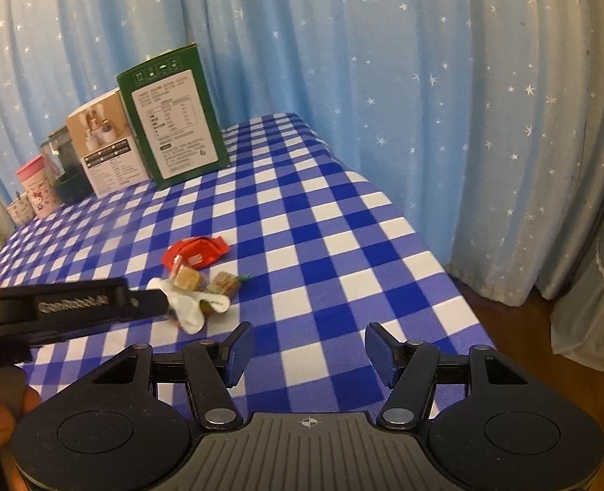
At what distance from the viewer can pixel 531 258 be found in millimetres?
816

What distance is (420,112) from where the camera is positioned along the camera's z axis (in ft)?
2.201

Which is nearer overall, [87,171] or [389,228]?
[389,228]

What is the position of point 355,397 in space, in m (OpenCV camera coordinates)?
(0.032, 0.091, 0.165)

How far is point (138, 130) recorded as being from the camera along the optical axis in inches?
14.95

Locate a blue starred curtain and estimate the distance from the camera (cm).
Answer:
[431,96], 64.9 cm

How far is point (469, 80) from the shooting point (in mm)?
611

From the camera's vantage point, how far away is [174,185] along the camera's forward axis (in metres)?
0.447

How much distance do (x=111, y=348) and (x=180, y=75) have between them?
352mm

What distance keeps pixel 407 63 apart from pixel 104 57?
788 millimetres

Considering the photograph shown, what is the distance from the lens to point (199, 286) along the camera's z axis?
0.249m

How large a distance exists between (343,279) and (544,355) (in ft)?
3.501

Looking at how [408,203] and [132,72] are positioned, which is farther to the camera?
[408,203]

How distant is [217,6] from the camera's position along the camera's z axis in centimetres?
51.0

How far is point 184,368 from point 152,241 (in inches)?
11.64

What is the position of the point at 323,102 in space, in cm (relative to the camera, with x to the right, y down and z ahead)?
(5.1, -35.0, 68.7)

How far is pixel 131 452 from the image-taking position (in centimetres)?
4.0

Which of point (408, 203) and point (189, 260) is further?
point (408, 203)
